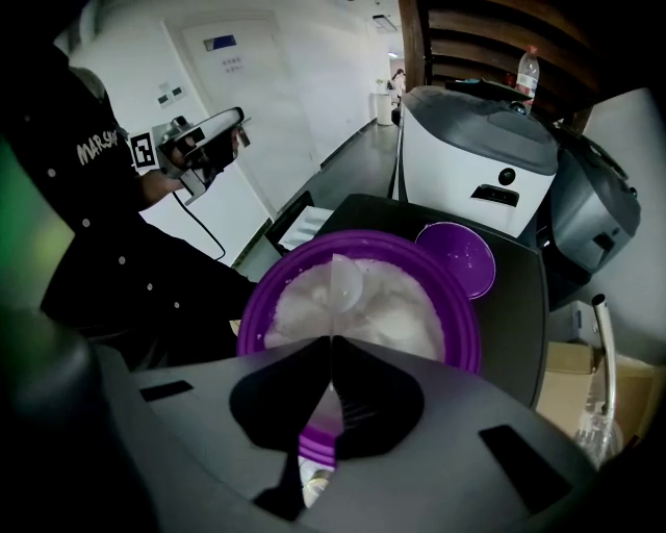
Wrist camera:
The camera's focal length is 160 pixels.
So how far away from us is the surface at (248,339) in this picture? approximately 0.112 metres
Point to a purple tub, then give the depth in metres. (258,305), 0.123 metres
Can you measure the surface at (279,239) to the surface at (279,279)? approximately 0.332 metres
